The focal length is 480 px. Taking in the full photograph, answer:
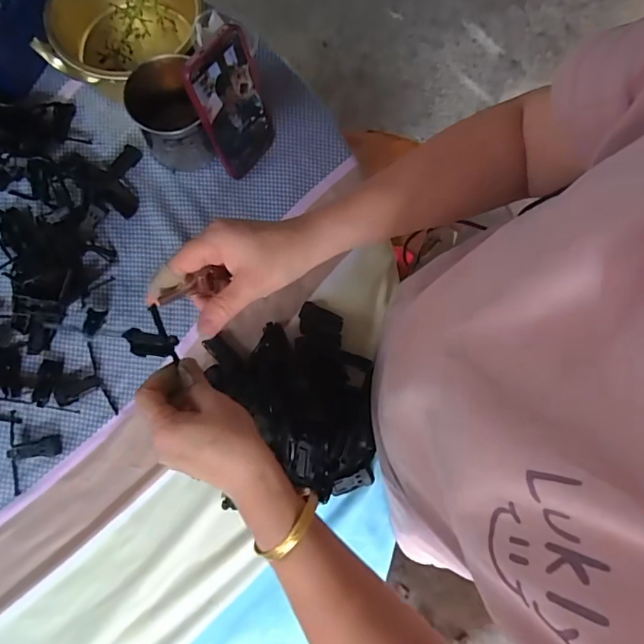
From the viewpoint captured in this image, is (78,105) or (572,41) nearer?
(78,105)

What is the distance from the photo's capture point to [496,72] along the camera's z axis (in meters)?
1.554

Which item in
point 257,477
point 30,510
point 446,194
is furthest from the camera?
point 30,510

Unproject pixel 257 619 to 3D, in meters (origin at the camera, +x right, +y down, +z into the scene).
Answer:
(-0.065, 0.291, 0.486)

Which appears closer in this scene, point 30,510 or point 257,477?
point 257,477

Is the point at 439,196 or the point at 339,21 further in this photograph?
the point at 339,21

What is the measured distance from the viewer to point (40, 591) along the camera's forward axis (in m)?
0.463

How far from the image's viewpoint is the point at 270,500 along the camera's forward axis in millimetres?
328

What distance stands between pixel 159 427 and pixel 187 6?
0.552 meters

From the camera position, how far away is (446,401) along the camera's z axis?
0.258 m

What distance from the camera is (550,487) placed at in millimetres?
198

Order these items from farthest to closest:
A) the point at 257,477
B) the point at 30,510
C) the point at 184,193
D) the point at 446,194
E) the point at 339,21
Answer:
the point at 339,21 → the point at 184,193 → the point at 30,510 → the point at 446,194 → the point at 257,477

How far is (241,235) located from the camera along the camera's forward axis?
0.331 m

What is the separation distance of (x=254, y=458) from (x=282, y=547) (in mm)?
61

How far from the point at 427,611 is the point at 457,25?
1.694 m

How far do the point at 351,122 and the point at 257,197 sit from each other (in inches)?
42.78

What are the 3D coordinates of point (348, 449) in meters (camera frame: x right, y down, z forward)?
(0.025, 0.130, 0.504)

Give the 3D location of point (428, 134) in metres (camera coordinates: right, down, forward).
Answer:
(0.341, -0.611, 1.532)

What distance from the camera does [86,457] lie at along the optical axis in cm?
48.3

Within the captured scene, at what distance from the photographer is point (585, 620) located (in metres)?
0.182

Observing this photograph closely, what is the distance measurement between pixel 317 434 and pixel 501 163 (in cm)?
28.3

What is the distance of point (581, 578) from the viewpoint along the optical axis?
0.619ft

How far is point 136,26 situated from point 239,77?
0.218 meters
